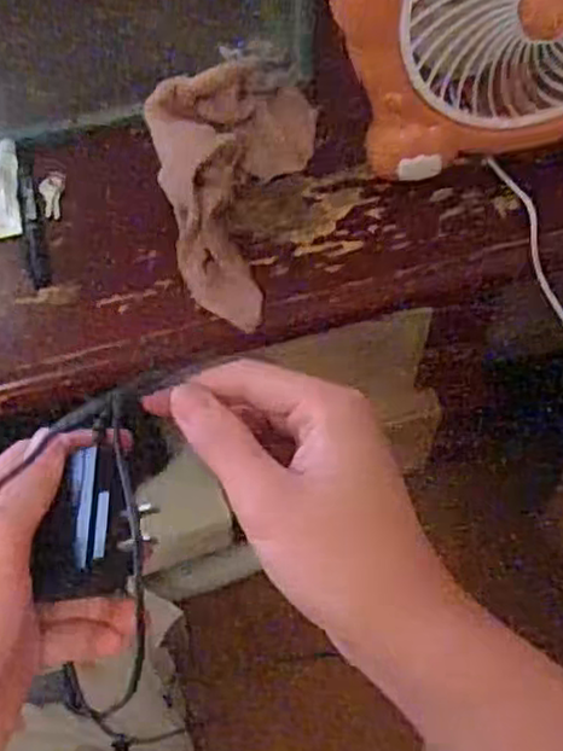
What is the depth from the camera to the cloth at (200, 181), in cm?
59.0
